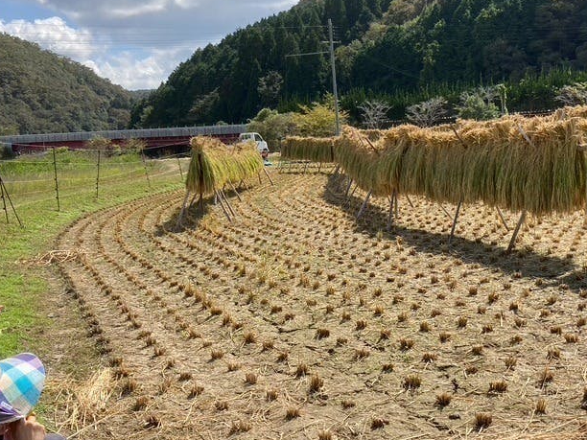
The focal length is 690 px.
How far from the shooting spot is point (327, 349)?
23.6 feet

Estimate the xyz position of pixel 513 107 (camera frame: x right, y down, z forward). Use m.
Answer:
(19.24, -9.78, 60.17)

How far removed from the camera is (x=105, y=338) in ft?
26.5

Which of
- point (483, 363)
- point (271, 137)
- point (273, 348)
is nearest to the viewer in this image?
point (483, 363)

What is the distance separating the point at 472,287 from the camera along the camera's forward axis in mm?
9017

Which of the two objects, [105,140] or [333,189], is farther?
[105,140]

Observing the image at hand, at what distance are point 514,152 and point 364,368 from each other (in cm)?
662

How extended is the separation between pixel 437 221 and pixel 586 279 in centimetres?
679

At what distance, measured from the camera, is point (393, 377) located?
620cm

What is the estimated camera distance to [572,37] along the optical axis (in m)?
77.2

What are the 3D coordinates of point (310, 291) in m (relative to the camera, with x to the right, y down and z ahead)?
(0.24, 1.02, 9.76)

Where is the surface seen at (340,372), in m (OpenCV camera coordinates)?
(0.44, 1.45, 6.48)

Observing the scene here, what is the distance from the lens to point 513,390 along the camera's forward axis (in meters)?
5.57

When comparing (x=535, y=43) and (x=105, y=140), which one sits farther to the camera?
(x=535, y=43)

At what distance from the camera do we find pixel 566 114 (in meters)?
11.2

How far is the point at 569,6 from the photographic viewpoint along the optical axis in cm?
7867

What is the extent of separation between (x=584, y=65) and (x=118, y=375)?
7649cm

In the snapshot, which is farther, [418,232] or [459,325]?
[418,232]

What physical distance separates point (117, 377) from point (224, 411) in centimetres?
148

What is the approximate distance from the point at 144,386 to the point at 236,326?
1.99 m

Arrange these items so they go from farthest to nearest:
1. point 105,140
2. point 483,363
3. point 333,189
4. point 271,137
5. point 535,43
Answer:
1. point 535,43
2. point 271,137
3. point 105,140
4. point 333,189
5. point 483,363

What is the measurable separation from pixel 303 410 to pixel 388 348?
1622 mm

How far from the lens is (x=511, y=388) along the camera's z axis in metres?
5.61
